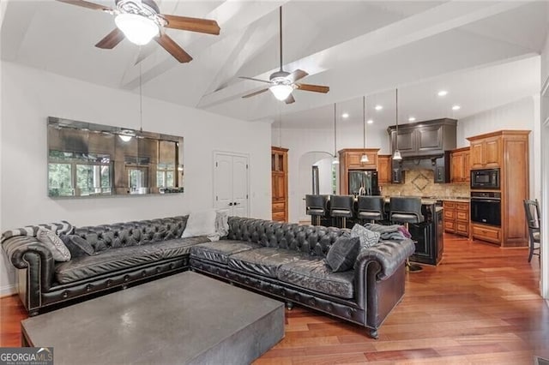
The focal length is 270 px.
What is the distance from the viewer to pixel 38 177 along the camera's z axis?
11.7ft

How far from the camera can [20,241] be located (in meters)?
2.85

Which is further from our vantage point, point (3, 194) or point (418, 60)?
point (418, 60)

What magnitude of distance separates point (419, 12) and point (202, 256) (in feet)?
12.6

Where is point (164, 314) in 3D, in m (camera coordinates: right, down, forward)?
(-0.85, 1.02, 2.08)

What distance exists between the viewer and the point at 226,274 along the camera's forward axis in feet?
11.4

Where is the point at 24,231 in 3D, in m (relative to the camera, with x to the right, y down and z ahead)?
(-2.92, 0.58, 3.15)

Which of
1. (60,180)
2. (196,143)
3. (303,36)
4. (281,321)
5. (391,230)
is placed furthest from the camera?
(196,143)

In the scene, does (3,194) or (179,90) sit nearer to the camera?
(3,194)

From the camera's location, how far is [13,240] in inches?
117

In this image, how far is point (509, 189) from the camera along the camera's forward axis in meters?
5.53

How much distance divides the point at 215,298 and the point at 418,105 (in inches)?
242

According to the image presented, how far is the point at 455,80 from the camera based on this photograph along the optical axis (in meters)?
4.82

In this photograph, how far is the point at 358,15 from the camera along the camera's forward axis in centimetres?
384

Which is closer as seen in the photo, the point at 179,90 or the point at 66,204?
the point at 66,204

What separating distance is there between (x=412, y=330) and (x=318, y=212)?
2.86 metres

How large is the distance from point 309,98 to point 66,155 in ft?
13.5

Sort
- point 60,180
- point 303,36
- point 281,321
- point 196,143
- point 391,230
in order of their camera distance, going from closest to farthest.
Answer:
1. point 281,321
2. point 391,230
3. point 60,180
4. point 303,36
5. point 196,143

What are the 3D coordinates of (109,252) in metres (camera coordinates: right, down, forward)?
(-2.16, 0.92, 3.53)

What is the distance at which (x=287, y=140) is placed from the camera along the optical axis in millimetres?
8719

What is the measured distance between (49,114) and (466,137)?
8748 millimetres

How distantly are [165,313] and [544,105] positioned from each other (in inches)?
179

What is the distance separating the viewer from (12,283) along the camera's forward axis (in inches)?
134
